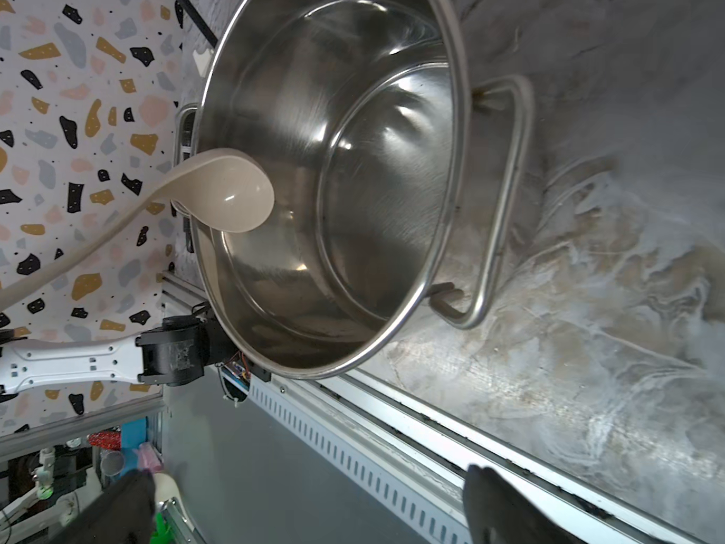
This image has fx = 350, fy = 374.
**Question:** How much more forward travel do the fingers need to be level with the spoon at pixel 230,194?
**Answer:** 8.8 inches

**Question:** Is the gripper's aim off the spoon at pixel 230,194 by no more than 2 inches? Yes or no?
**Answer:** No

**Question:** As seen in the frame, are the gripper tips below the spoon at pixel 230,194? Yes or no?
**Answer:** Yes

